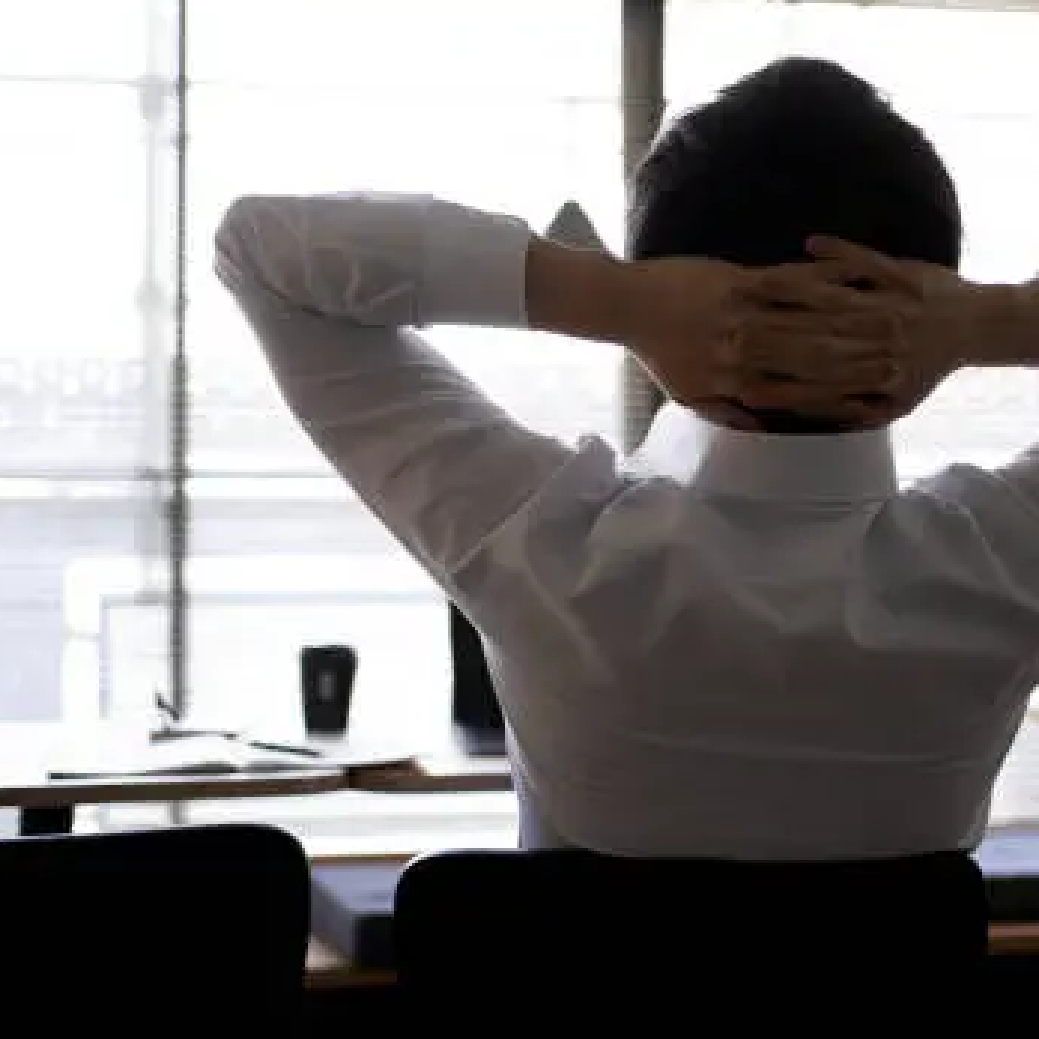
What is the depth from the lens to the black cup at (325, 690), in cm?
320.3
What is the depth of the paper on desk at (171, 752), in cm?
264.8
